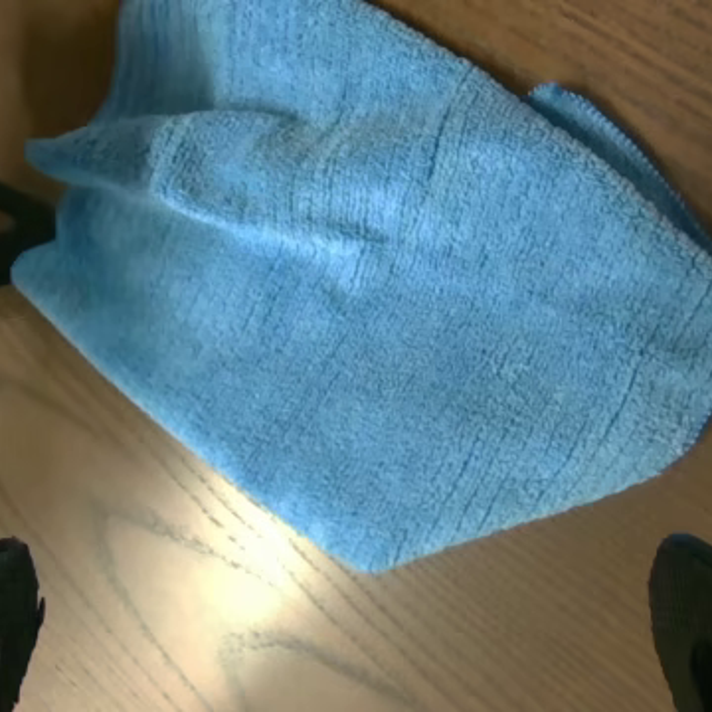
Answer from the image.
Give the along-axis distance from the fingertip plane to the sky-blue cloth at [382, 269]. 7.6 in
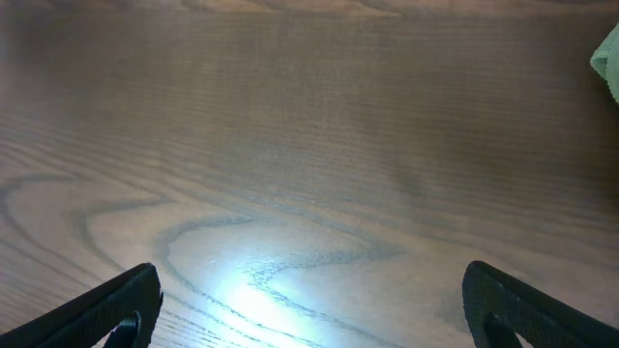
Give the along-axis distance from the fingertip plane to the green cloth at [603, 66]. 5.7 in
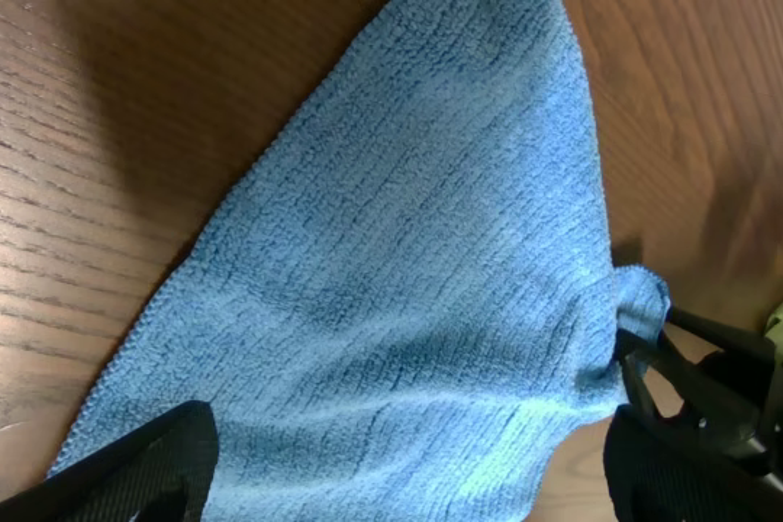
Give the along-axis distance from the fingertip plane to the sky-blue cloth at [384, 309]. 3.8 in
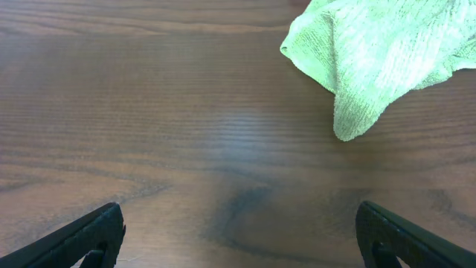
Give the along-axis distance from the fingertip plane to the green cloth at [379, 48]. 5.1 in
